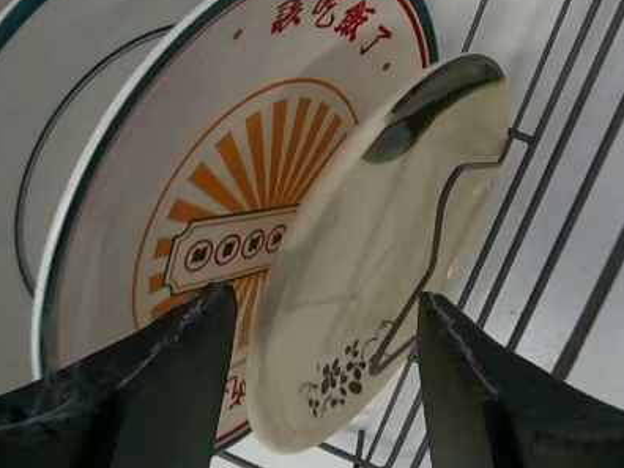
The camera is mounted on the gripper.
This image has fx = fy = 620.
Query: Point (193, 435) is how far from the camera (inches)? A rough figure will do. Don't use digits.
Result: Five inches.
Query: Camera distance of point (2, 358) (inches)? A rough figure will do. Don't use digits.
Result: Seven inches.
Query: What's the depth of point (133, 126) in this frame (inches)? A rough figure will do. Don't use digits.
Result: Six inches.
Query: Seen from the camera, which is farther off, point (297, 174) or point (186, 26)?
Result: Point (297, 174).
